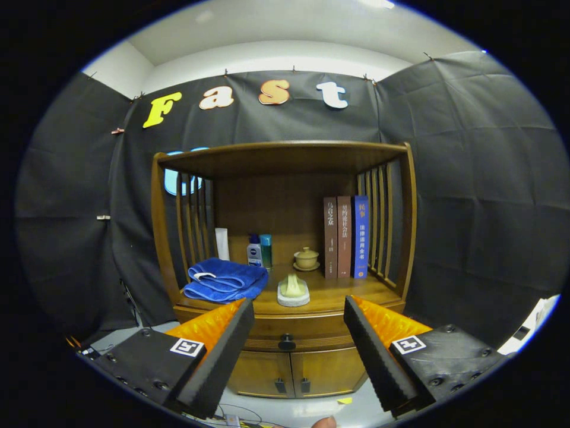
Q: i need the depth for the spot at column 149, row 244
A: 101.6 cm
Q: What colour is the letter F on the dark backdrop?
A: Yellow
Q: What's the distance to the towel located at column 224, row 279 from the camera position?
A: 43.6 cm
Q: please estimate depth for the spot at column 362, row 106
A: 115.1 cm
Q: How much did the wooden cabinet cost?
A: Can't tell from the photo
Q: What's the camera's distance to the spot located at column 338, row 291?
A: 44.6 cm
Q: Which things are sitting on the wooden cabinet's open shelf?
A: A towel, toiletry containers, a lidded cup, books, and a pale object on a white base
